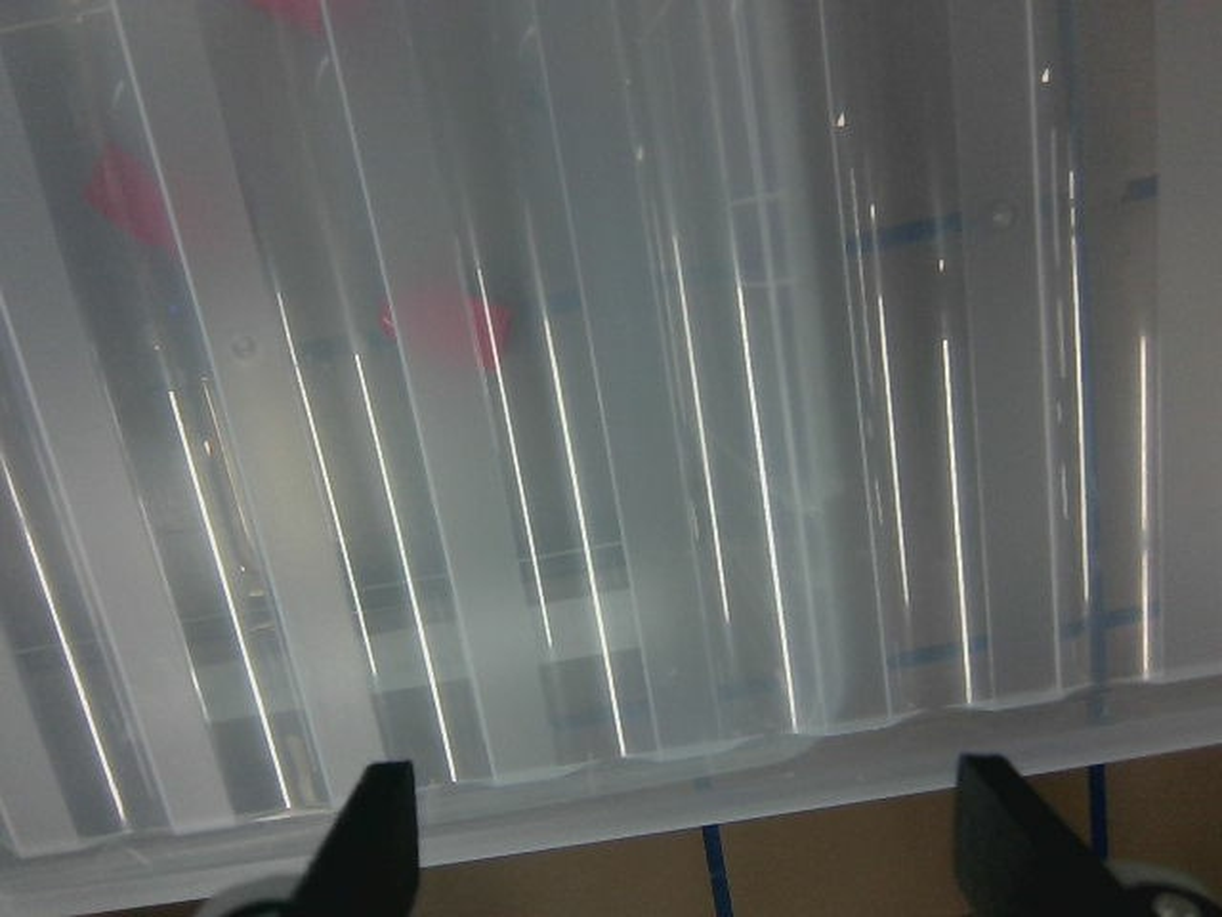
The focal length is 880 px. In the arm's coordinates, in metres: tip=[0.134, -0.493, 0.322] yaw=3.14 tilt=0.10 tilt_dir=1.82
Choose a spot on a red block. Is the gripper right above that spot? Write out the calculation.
Red block: at (125, 191)
Where the gripper would land: (639, 541)
Offset right in the picture ~ -0.161 m
Offset up in the picture ~ 0.122 m
Picture right, in the arm's axes = (cos(yaw), sin(yaw)) = (cos(3.14), sin(3.14)) = (-1.000, 0.002)
Picture up, in the arm's axes = (-sin(yaw), cos(yaw)) = (-0.002, -1.000)
Move = offset right * picture right + offset up * picture up = -0.161 * (-1.000, 0.002) + 0.122 * (-0.002, -1.000) = (0.161, -0.122) m
Target = tip + move = (0.134, -0.493) + (0.161, -0.122) = (0.295, -0.615) m
Distance to move = sqrt(0.161**2 + (-0.122)**2) = 0.202 m
Lined up (within 0.02 m)? 0.202 >= 0.02, so no
